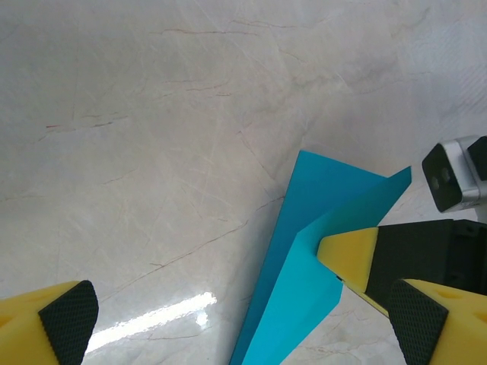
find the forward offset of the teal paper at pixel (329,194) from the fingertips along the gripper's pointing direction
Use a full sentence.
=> Moving straight along its axis, the tool tip reaches the level of the teal paper at pixel (329,194) after 0.117 metres.
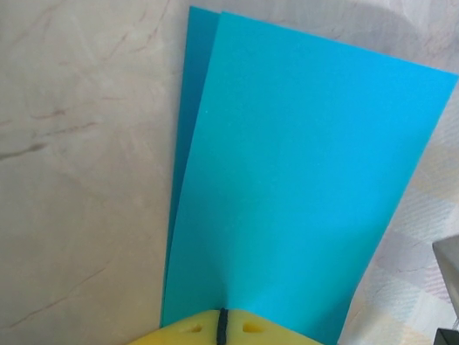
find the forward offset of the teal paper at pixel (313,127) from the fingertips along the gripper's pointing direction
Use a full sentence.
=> Moving straight along its axis, the tool tip reaches the level of the teal paper at pixel (313,127) after 0.010 metres.
